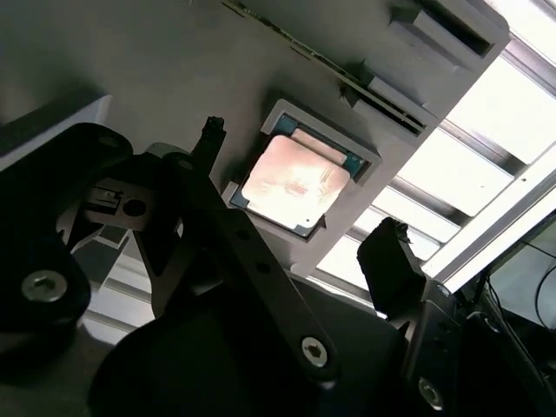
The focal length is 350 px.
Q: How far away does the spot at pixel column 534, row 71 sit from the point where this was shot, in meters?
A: 0.159m
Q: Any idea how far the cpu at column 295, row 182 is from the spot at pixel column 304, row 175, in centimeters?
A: 0.6cm
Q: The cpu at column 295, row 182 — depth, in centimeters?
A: 16.8cm
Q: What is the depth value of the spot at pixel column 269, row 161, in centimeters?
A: 16.2cm
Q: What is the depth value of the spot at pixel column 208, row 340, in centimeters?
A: 6.4cm
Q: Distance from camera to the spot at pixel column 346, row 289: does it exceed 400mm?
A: no
